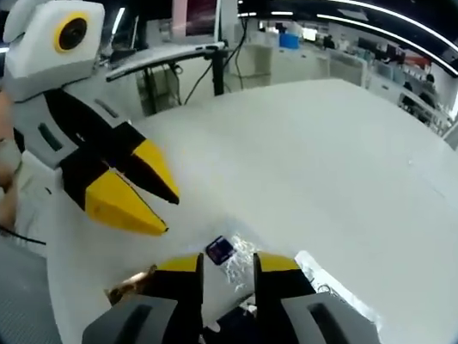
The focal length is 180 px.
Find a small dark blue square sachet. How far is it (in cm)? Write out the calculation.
Position in the image: (219, 248)
Edge pixels: (210, 258), (229, 242)
Span in the image = sqrt((229 - 210)^2 + (258 - 242)^2) = 25 px
True span: about 2.1 cm
Distance = focal length * true span / span in the image = 180 * 2.1 / 25 = 15.1 cm
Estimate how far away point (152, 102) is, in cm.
138.0
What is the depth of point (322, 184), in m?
0.206
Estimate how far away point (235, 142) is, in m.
0.272
